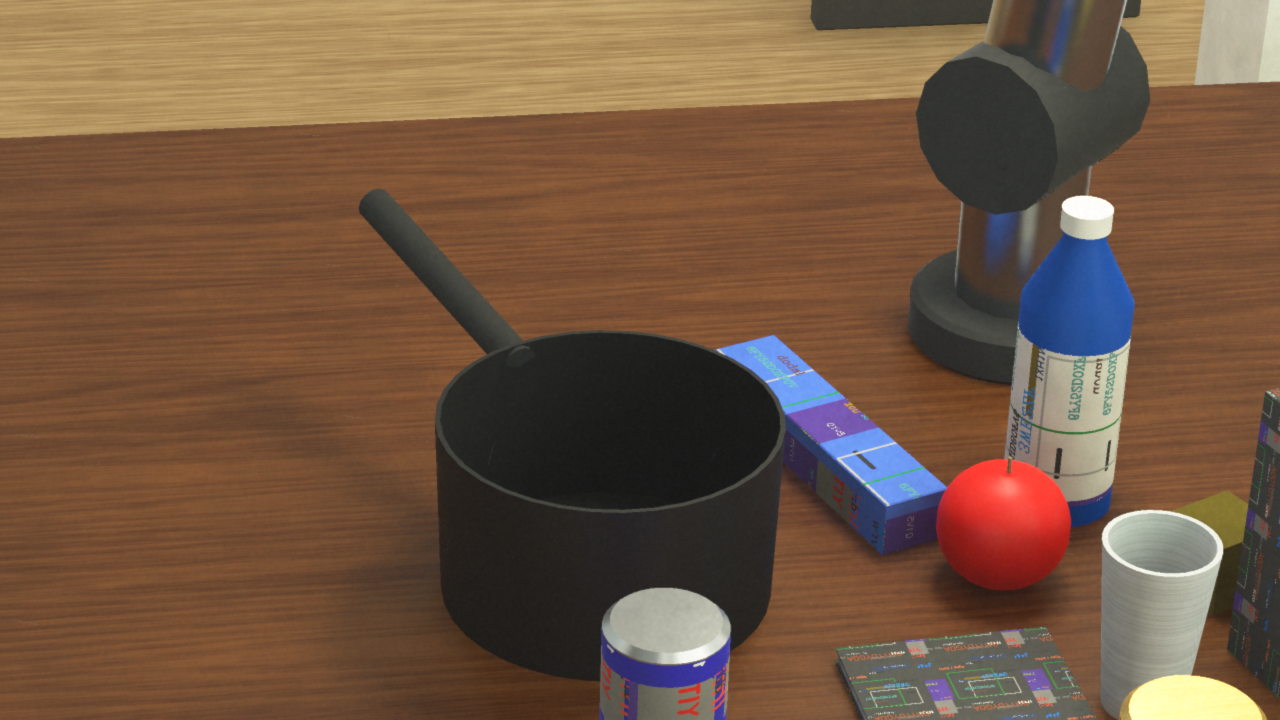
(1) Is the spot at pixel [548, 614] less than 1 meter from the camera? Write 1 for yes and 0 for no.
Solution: 0
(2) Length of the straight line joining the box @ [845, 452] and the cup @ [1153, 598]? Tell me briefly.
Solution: Just about 0.28 meters.
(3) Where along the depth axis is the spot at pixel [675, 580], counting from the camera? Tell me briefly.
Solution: Somewhere near 1.75 meters.
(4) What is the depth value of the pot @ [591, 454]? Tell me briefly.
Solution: Looks like 1.92 meters.
